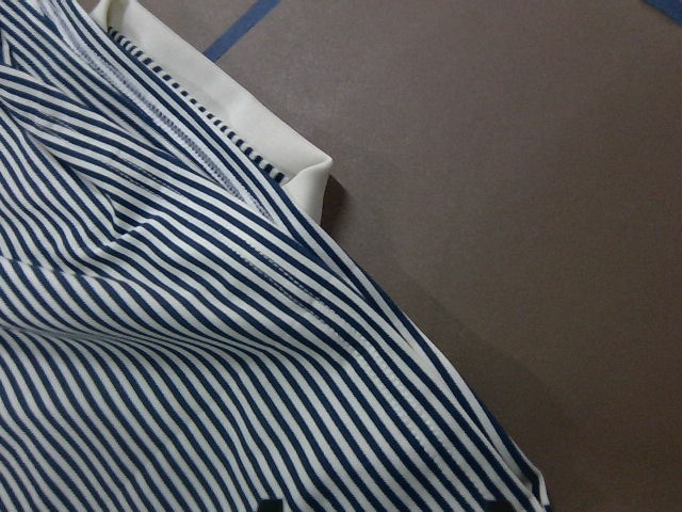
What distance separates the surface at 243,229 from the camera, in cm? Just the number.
22.3
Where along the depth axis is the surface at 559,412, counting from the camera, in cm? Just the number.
19.7
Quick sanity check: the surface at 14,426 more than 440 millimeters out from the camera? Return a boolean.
False
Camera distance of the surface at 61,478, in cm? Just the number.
22.0
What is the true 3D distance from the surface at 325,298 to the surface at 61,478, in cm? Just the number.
14.4
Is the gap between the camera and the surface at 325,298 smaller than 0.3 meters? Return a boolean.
True
